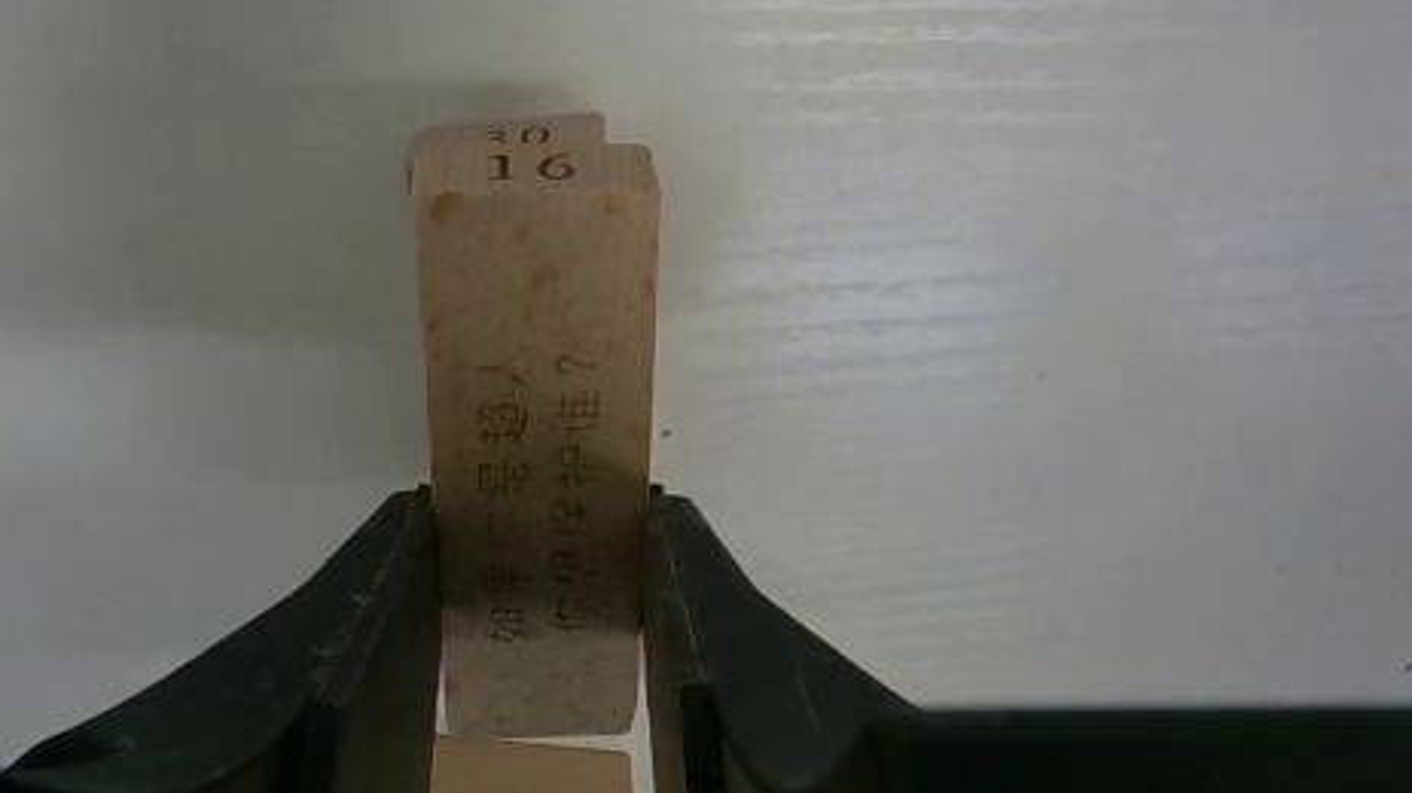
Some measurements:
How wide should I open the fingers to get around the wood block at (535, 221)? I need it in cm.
roughly 2.4 cm
